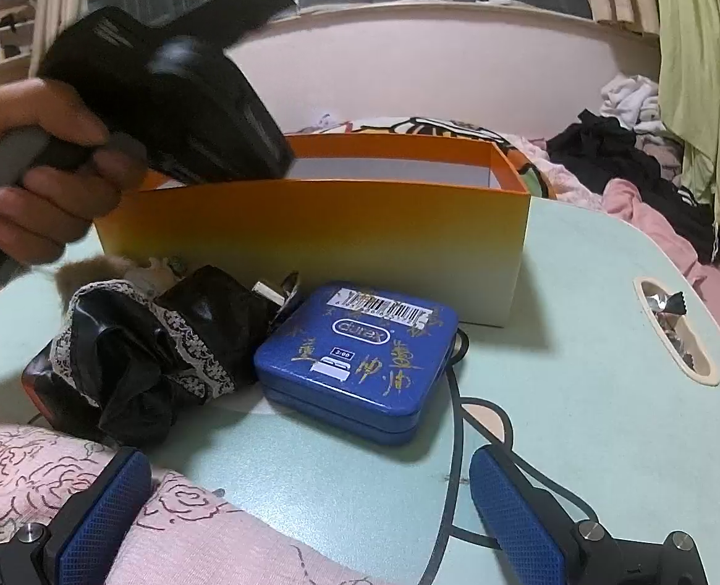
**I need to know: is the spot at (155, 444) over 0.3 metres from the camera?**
no

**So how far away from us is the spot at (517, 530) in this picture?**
Maybe 0.08 metres.

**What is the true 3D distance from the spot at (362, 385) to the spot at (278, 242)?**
Approximately 0.09 metres.

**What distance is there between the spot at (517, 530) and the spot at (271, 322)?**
roughly 0.13 metres

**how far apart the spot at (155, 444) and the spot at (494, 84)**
Roughly 1.43 metres in a straight line.

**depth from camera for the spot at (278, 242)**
Looks like 0.19 metres.

